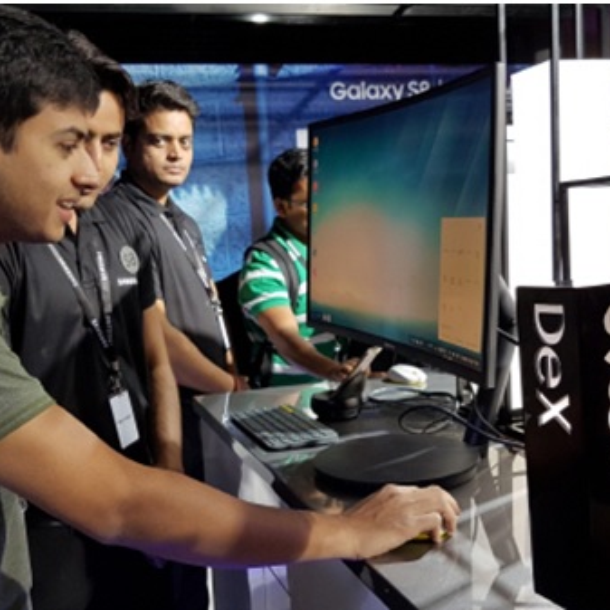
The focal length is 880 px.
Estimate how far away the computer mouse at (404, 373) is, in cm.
185.2
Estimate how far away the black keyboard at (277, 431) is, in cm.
145.4
